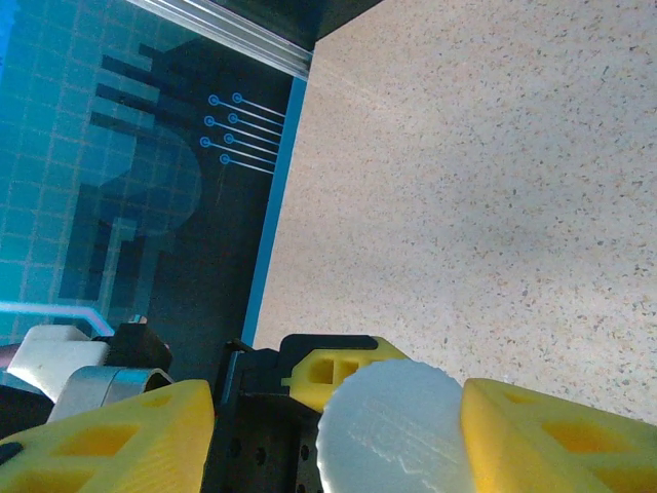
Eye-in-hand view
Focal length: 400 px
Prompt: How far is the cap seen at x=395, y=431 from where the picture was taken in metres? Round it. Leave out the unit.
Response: 0.09

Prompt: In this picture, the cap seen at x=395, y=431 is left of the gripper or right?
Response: right

